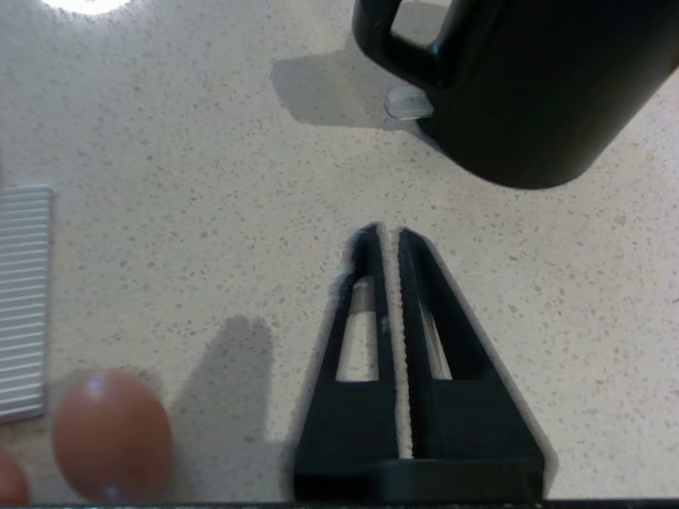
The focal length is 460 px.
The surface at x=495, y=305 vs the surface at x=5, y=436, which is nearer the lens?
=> The surface at x=5, y=436
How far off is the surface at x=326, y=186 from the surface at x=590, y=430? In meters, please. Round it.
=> 0.20 m
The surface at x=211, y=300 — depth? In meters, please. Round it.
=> 0.24 m
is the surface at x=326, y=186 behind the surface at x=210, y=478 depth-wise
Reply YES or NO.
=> YES
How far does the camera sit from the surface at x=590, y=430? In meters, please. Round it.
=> 0.24 m
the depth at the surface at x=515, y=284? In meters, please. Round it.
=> 0.27 m
